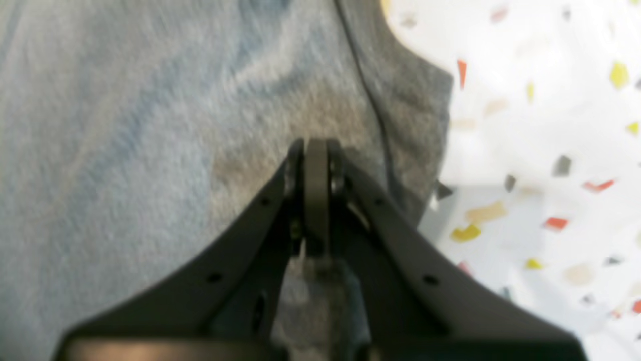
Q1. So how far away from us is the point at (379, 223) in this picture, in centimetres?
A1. 7.5 centimetres

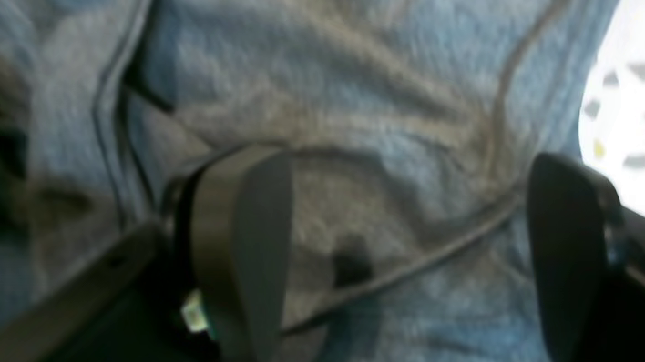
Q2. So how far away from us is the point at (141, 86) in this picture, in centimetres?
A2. 19.9 centimetres

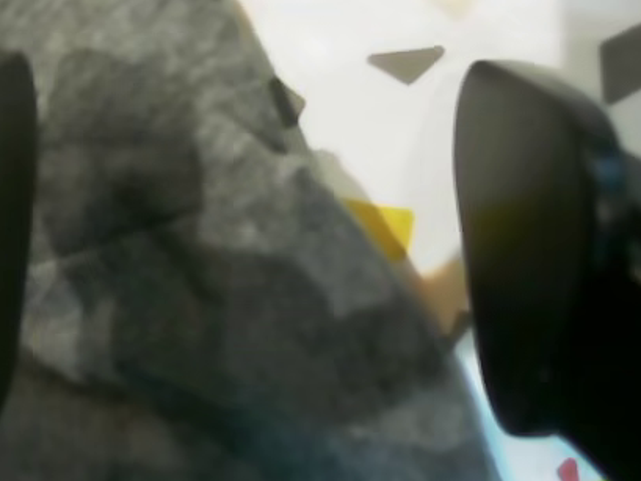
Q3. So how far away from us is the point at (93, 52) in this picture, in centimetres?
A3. 12.7 centimetres

